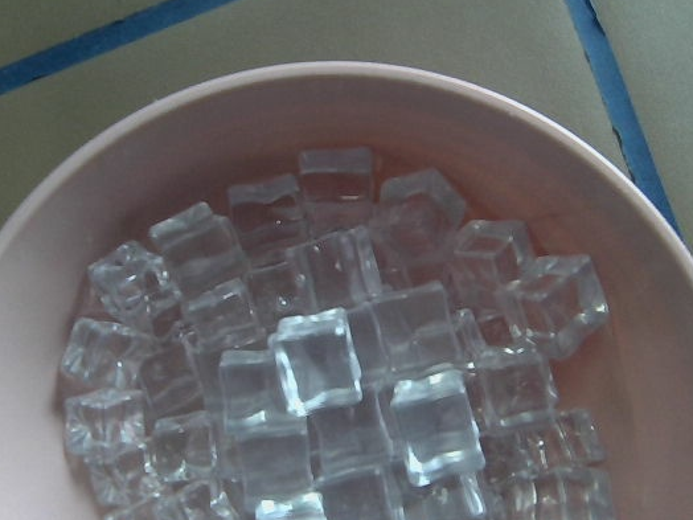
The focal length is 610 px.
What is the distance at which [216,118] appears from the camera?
157mm

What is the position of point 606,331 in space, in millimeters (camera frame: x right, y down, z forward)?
(78, 22, 184)

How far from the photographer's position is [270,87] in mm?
150

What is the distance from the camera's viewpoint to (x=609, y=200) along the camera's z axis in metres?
0.15

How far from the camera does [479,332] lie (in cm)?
18.9

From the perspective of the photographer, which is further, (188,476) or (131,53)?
(131,53)

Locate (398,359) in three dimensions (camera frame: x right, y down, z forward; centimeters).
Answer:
(1.6, 3.0, 18.4)

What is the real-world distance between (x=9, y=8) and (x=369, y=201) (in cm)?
17.4

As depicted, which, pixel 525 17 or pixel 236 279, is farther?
pixel 525 17

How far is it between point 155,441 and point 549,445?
0.411 feet

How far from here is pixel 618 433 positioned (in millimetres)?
190

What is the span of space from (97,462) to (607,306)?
0.17 metres

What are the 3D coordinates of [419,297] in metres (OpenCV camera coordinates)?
(0.022, 0.011, 0.181)

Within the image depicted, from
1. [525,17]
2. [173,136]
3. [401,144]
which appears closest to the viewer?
[173,136]

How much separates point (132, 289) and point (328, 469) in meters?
0.08

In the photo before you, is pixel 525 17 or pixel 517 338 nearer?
pixel 517 338

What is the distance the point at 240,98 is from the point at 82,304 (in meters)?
0.09

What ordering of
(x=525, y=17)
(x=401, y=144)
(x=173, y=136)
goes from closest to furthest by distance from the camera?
1. (x=173, y=136)
2. (x=401, y=144)
3. (x=525, y=17)

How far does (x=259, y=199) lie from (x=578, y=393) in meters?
0.12

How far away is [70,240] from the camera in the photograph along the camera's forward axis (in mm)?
167

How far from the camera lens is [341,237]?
190 millimetres

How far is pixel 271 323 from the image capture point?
0.622 feet

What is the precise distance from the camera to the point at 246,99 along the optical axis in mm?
153
